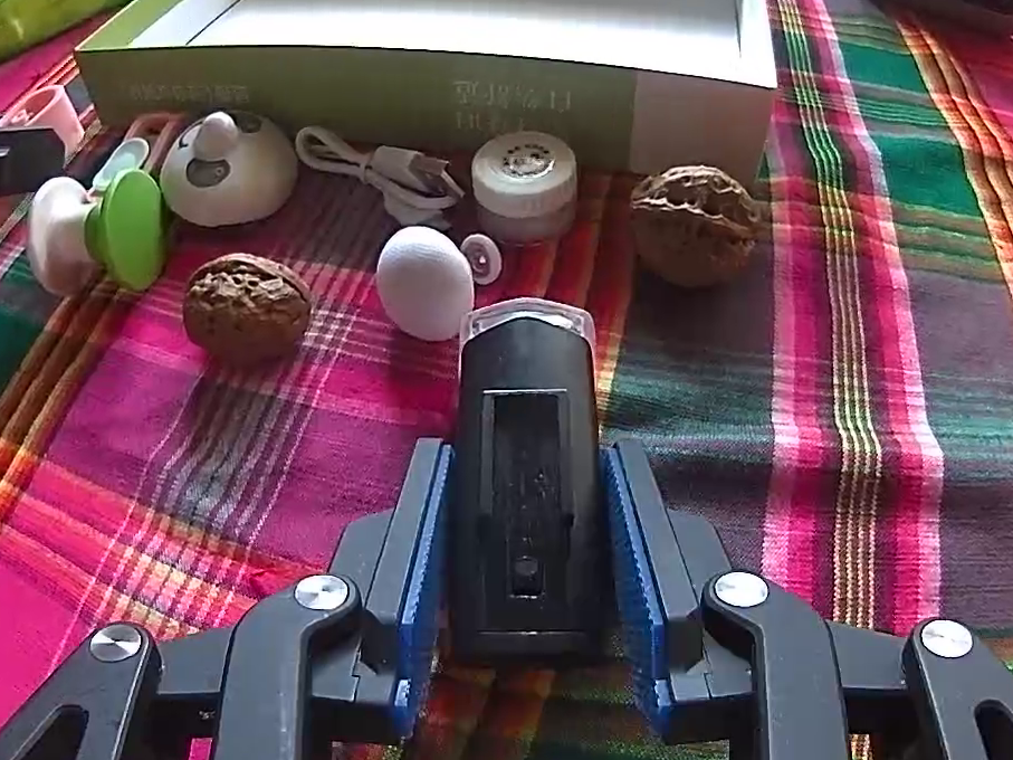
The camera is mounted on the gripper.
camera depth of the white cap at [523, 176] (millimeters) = 171
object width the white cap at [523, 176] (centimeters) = 3
